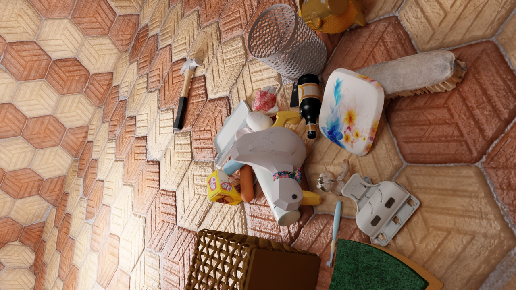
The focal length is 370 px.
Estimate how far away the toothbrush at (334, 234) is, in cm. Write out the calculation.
Edges: (340, 200), (328, 266)
Real size parallel to the image plane ≈ 15.7 cm
Apparent size = sqrt((340 - 328)^2 + (266 - 200)^2) = 67 px
Depth = focal length * real size / apparent size = 370 * 15.7 / 67 = 86.7 cm
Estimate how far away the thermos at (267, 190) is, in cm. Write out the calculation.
Edges: (252, 166), (294, 223)
Real size parallel to the image plane ≈ 19.5 cm
Apparent size = sqrt((294 - 252)^2 + (223 - 166)^2) = 71 px
Depth = focal length * real size / apparent size = 370 * 19.5 / 71 = 101.6 cm
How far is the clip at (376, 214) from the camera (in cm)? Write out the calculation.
Edges: (347, 181), (402, 226)
Real size parallel to the image plane ≈ 15.1 cm
Apparent size = sqrt((402 - 347)^2 + (226 - 181)^2) = 71 px
Depth = focal length * real size / apparent size = 370 * 15.1 / 71 = 78.7 cm
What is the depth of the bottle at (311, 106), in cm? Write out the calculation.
Edges: (308, 73), (312, 138)
Real size parallel to the image plane ≈ 17.8 cm
Apparent size = sqrt((312 - 308)^2 + (138 - 73)^2) = 65 px
Depth = focal length * real size / apparent size = 370 * 17.8 / 65 = 101.3 cm
